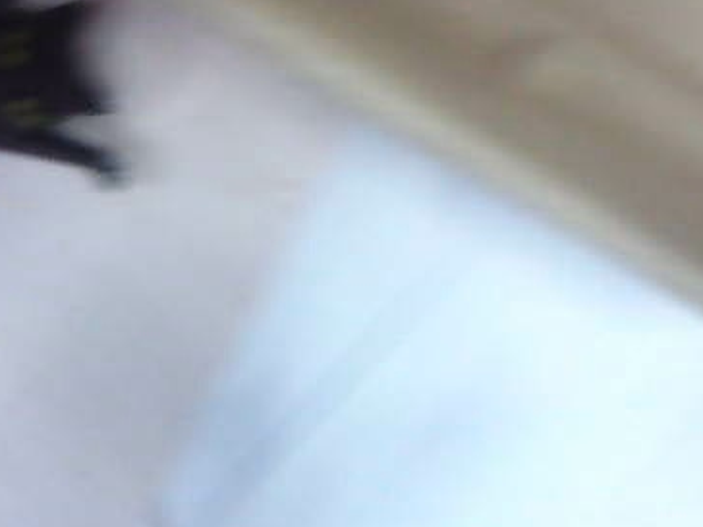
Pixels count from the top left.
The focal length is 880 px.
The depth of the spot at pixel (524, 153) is 10.7 centimeters.
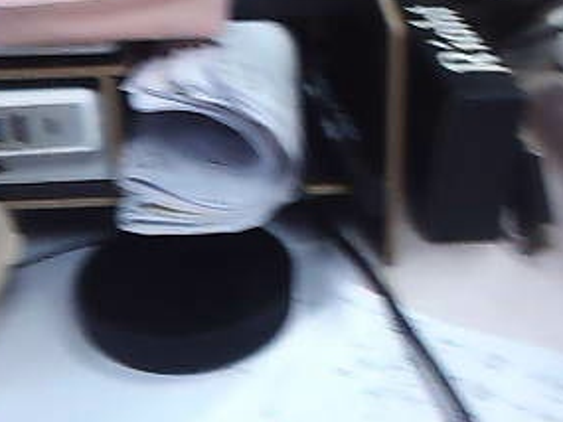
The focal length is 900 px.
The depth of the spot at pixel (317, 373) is 37.2 centimeters.
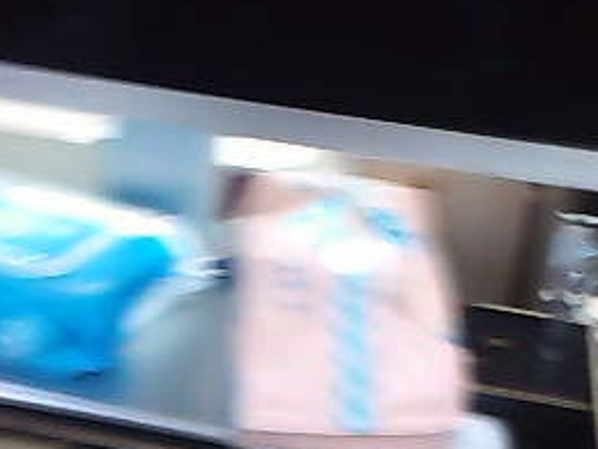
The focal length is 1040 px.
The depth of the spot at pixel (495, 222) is 65.2 centimeters.
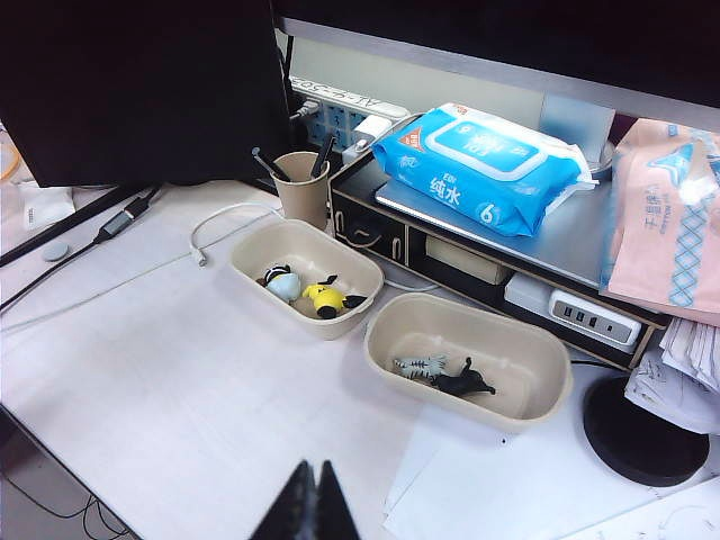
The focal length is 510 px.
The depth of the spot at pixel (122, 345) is 56.3 centimeters.
